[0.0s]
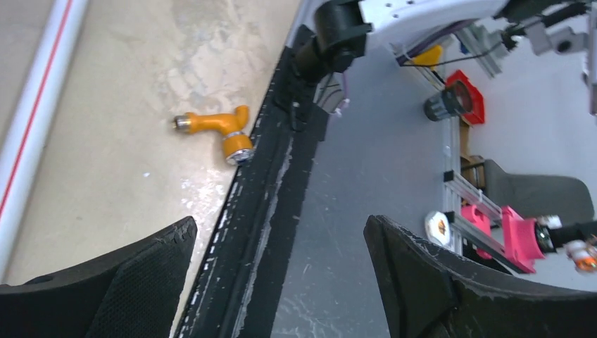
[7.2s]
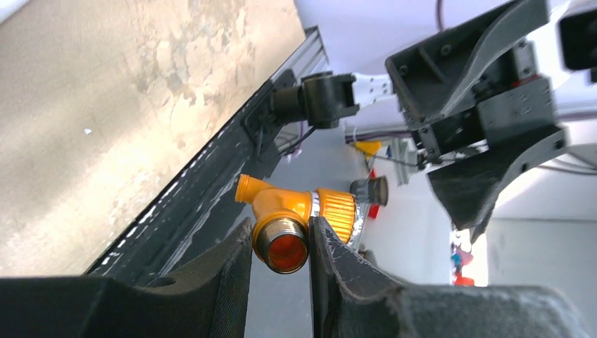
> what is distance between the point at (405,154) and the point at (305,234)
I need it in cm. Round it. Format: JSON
{"estimate_cm": 139}
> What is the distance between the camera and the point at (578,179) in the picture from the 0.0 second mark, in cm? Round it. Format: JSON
{"estimate_cm": 205}
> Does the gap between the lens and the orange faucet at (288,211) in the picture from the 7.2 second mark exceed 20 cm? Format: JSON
{"estimate": false}
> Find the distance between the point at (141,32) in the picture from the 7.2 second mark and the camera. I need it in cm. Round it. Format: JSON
{"estimate_cm": 33}
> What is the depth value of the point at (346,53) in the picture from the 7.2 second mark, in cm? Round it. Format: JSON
{"estimate_cm": 74}
